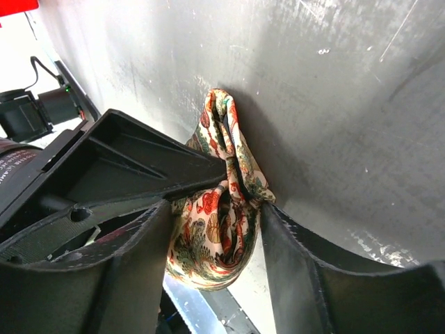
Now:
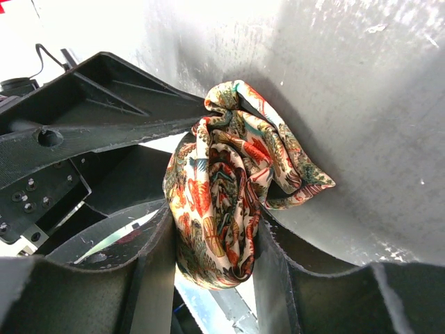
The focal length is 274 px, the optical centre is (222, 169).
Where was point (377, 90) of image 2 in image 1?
[328, 98]
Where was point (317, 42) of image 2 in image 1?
[282, 59]
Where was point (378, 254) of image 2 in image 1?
[342, 235]
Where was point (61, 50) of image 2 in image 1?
[55, 62]
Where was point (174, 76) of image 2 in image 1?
[166, 87]
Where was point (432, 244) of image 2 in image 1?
[378, 221]
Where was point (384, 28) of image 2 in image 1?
[328, 51]
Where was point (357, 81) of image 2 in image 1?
[313, 90]
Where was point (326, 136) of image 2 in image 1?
[294, 136]
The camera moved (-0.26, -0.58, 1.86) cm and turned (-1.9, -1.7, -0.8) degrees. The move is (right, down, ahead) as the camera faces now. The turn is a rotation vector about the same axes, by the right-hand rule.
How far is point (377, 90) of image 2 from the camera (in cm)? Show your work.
In image 1: (328, 98)
Lens distortion: small
Without the rotation = (328, 98) rotated by (1.9, 1.7, 0.8) degrees = (340, 89)
Disparity in x = 340 - 377 = -37 px
Pixels from centre = 340 - 222 = 118 px
Depth = (focal length * move right - pixels from centre * move ahead) / disparity = (274 * (-0.26) - 118 * 1.86) / (-37) = (-71.24 - 219.48) / (-37) = -290.72 / (-37) = 7.9 cm
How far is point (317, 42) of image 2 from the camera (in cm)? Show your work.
In image 1: (282, 59)
Lens distortion: small
Without the rotation = (282, 59) rotated by (1.9, 1.7, 0.8) degrees = (293, 48)
Disparity in x = 293 - 317 = -24 px
Pixels from centre = 293 - 222 = 71 px
Depth = (focal length * move right - pixels from centre * move ahead) / disparity = (274 * (-0.26) - 71 * 1.86) / (-24) = (-71.24 - 132.06) / (-24) = -203.3 / (-24) = 8.5 cm
